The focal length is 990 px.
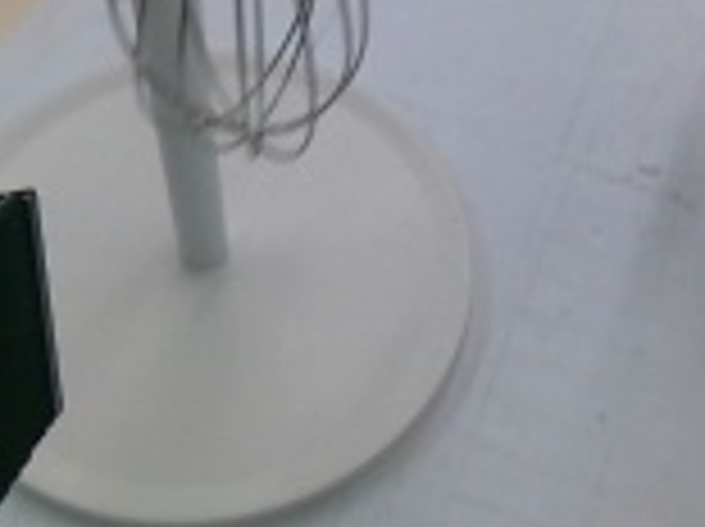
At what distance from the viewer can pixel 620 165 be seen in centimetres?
42.8

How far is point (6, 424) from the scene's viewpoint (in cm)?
9.0

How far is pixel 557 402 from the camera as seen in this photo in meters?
0.370

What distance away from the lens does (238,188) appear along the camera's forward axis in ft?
1.318

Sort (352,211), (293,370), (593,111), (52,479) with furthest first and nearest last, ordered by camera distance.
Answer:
(593,111) > (352,211) > (293,370) > (52,479)

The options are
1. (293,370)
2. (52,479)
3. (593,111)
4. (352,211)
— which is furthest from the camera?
(593,111)

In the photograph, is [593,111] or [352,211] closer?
[352,211]

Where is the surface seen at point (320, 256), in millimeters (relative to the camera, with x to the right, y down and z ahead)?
(-12, -3, 387)

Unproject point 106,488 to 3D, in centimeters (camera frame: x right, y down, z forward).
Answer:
(-8.1, 7.4, 33.9)

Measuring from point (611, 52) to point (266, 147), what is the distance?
17.5 cm

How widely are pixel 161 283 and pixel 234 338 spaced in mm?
36

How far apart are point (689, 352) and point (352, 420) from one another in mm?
136

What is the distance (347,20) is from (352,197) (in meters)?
0.110

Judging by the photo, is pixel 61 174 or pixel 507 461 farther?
pixel 61 174

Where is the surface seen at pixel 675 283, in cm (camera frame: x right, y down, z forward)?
(13.2, 0.8, 39.8)

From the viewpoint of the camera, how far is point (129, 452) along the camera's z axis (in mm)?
346

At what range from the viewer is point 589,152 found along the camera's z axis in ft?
1.415

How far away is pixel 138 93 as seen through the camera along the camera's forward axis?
42.5 cm

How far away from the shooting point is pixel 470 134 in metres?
0.434

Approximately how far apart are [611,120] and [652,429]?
147mm

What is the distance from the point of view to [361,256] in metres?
0.387

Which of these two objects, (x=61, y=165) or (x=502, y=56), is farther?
(x=502, y=56)

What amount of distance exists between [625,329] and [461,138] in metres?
0.110
